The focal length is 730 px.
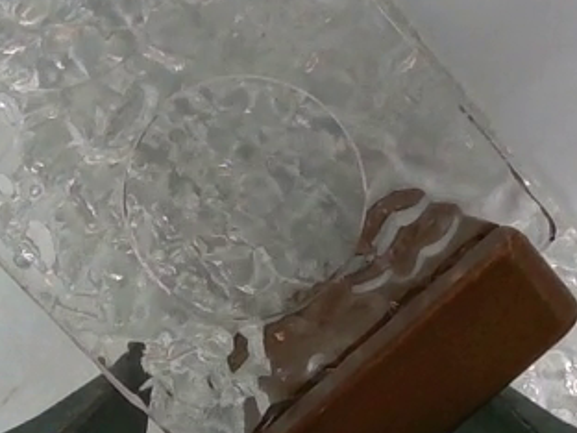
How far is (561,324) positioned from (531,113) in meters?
0.086

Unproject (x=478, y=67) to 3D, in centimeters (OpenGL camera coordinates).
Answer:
(4.9, 3.8, -19.0)

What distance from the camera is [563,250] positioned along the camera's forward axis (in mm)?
194

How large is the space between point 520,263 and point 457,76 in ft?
0.270

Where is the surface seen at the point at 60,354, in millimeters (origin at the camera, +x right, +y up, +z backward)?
(-61, -37, -190)

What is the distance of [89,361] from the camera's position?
190 millimetres

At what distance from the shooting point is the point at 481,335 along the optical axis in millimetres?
120

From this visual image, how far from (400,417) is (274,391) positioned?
23 mm

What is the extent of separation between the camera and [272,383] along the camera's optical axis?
0.418 feet

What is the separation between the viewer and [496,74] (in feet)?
0.625

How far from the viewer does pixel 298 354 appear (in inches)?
5.04

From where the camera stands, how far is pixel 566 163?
0.633ft

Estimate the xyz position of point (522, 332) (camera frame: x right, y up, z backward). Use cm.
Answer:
(3.9, -1.9, -12.0)

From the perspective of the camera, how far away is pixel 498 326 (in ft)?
0.393

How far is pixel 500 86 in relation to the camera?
0.191 m
